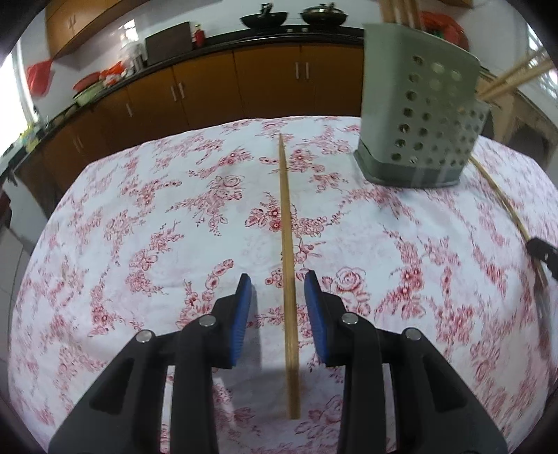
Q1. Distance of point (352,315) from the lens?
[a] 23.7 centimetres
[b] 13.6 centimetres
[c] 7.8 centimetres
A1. [c]

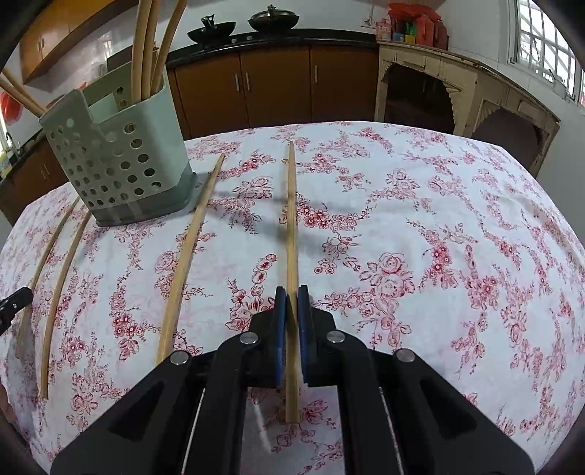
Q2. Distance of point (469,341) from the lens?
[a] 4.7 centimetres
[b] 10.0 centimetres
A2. [b]

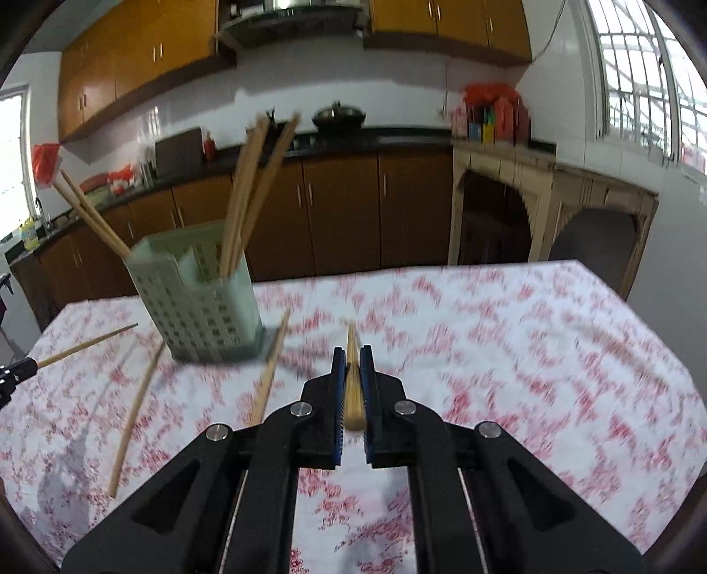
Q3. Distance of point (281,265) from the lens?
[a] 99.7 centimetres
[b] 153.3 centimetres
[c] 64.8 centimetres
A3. [b]

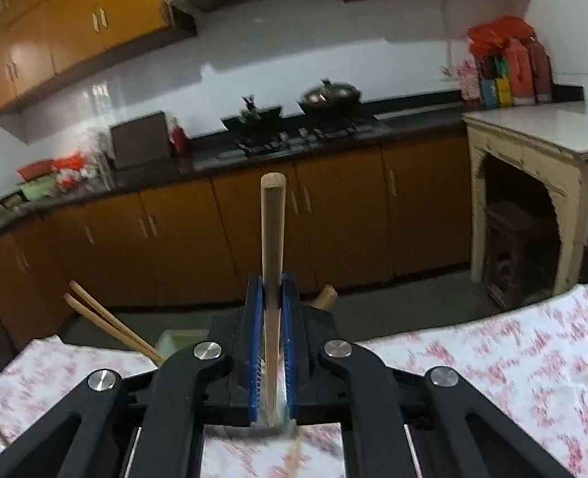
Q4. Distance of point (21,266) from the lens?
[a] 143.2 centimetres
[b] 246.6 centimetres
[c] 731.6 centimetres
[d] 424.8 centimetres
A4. [a]

